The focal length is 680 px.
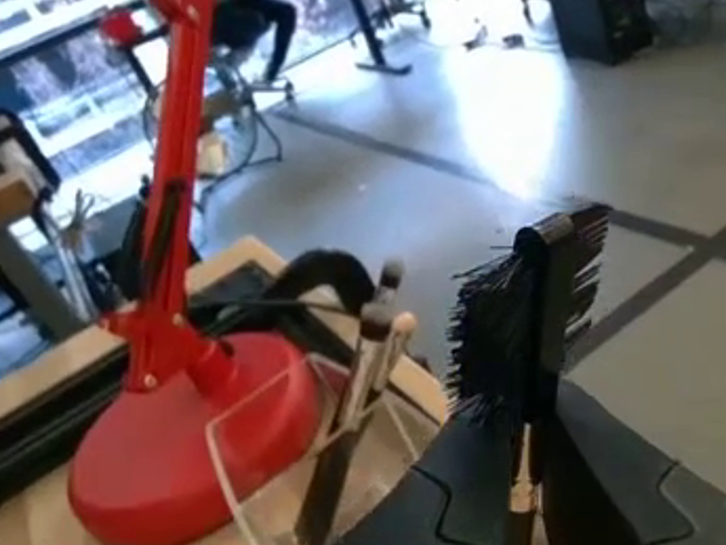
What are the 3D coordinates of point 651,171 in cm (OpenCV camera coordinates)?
(93.2, -32.9, 211.0)

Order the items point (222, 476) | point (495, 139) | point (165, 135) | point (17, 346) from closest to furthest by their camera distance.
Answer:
point (222, 476) < point (165, 135) < point (17, 346) < point (495, 139)

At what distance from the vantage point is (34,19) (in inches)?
141.61

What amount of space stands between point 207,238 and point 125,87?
1137 mm

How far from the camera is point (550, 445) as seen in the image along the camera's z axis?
0.281 ft

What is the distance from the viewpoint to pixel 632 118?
2.463 metres

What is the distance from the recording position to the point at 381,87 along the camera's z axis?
162.73 inches

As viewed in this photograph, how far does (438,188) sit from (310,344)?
2.283m

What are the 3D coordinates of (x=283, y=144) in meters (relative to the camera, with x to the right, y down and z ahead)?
(-0.421, -0.710, 3.941)

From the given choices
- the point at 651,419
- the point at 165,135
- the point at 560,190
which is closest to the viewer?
the point at 165,135

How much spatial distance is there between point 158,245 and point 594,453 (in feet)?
1.115

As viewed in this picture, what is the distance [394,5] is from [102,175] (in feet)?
7.196

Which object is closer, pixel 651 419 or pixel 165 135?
pixel 165 135

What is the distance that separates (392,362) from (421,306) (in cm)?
178.4

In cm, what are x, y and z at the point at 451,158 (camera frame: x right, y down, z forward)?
(37.6, -47.1, 284.0)

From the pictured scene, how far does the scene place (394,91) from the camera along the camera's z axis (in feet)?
13.097

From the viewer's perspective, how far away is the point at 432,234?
7.743 feet

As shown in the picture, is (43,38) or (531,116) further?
(43,38)

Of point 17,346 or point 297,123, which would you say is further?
point 297,123

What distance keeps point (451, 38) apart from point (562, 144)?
214.2cm

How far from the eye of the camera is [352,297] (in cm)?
46.8

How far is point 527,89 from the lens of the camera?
124.38 inches

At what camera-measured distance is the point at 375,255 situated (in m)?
2.390
